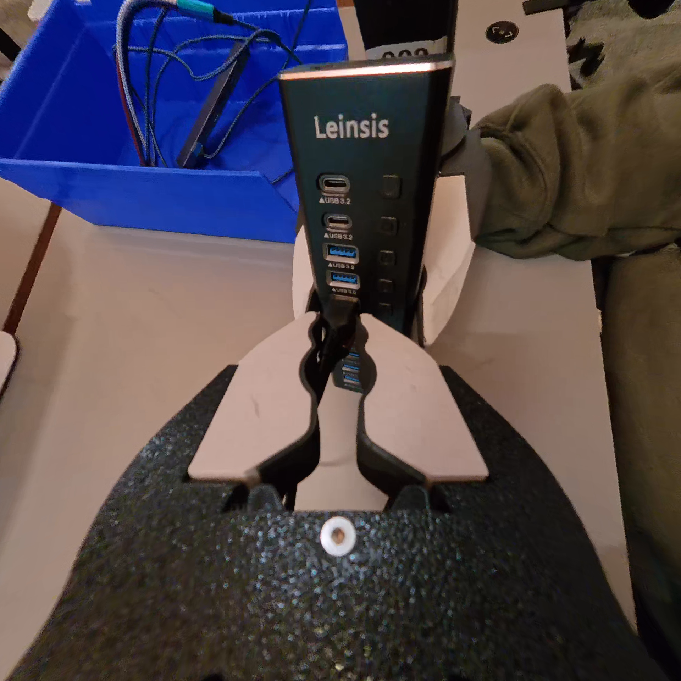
The black USB-A plug at (x=341, y=308) is at a depth of 0.130 meters.
By my estimate, the blue bin at (x=147, y=195) is 0.245 meters from the camera.
Of the black USB hub at (x=363, y=177) and the pale desk at (x=140, y=331), the lower depth value goes to the black USB hub.
Along the depth axis, point (x=676, y=5) lies beyond the slim hub at (x=217, y=106) by 0.845 meters.
